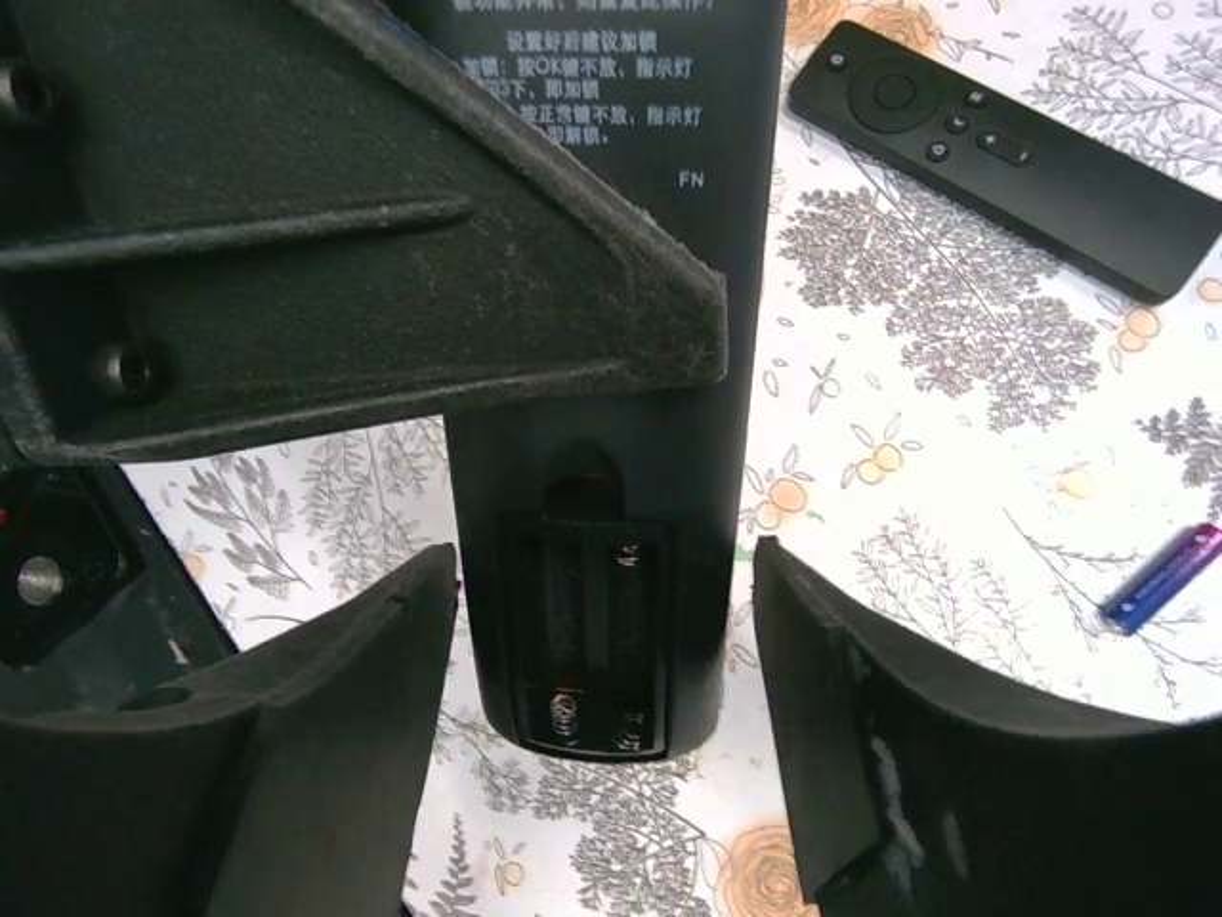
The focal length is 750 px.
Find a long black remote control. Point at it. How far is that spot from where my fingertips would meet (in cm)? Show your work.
Where the fingertips would meet: pixel (604, 563), depth ≈ 14.9 cm
Long black remote control: pixel (1110, 214), depth ≈ 24.6 cm
Forward = object depth - fingertip depth = 24.6 - 14.9 = 9.7 cm
Right of the fingertips ≈ 16.7 cm
Down from the fingertips ≈ -10.3 cm
Total distance = √(forward² + right² + down²) = √(9.7² + 16.7² + (-10.3)²) = 21.9 cm
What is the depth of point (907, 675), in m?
0.084
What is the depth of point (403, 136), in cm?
8.2
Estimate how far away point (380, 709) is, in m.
0.103
